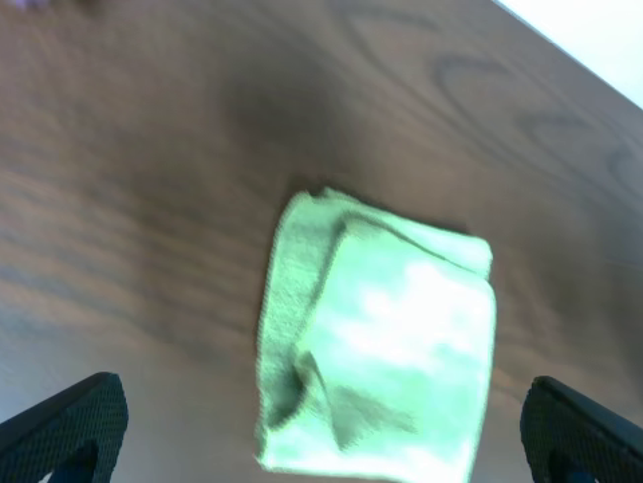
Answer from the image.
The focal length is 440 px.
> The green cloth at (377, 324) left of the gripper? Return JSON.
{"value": false}
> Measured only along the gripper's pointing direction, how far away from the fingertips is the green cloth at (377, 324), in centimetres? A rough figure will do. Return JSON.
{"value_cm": 14}
